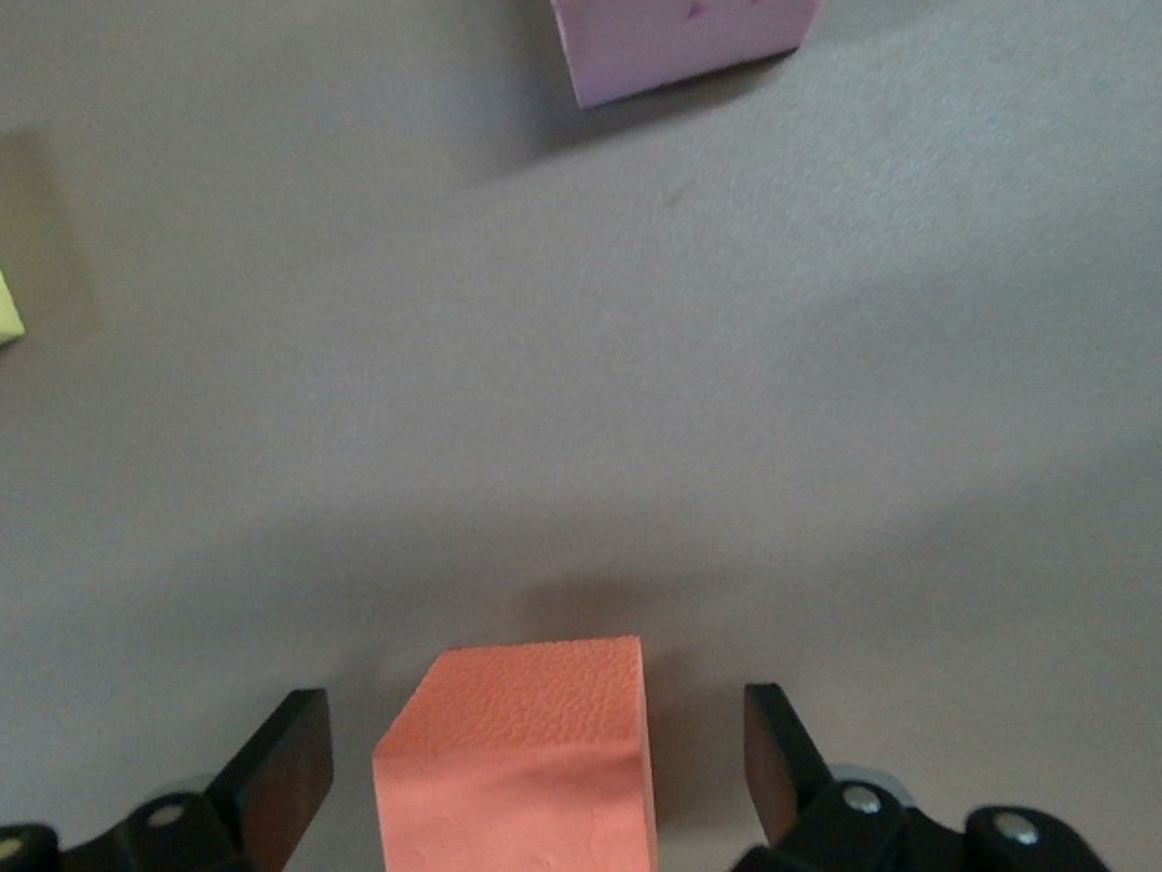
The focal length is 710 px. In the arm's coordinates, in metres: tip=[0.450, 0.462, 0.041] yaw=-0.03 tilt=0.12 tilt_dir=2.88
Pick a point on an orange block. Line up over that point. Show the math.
Orange block: at (511, 763)
Spot straight below the gripper: (538, 694)
Offset right in the image ≈ -0.003 m
Offset up in the image ≈ -0.007 m
Image right, in the arm's axes = (cos(yaw), sin(yaw)) = (cos(-0.03), sin(-0.03)) = (1.000, -0.030)
Image up, in the arm's axes = (-sin(yaw), cos(yaw)) = (0.030, 1.000)
Move = offset right × image right + offset up × image up = -0.003 × (1.000, -0.030) + (-0.007) × (0.030, 1.000) = (-0.003, -0.007) m
Goal = tip + move = (0.450, 0.462) + (-0.003, -0.007) = (0.447, 0.455) m
Length of the move = √((-0.003)² + (-0.007)²) = 0.008 m
Lined up before moving (within 0.02 m)? 0.008 < 0.02, so yes
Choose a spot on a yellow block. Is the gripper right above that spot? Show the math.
Yellow block: at (9, 318)
Spot straight below the gripper: (538, 694)
Offset right in the image ≈ -0.169 m
Offset up in the image ≈ 0.094 m
Image right, in the arm's axes = (cos(yaw), sin(yaw)) = (cos(-0.03), sin(-0.03)) = (1.000, -0.030)
Image up, in the arm's axes = (-sin(yaw), cos(yaw)) = (0.030, 1.000)
Move = offset right × image right + offset up × image up = -0.169 × (1.000, -0.030) + 0.094 × (0.030, 1.000) = (-0.166, 0.099) m
Goal = tip + move = (0.450, 0.462) + (-0.166, 0.099) = (0.284, 0.561) m
Length of the move = √((-0.166)² + 0.099²) = 0.193 m
Lined up (within 0.02 m)? 0.193 ≥ 0.02, so no
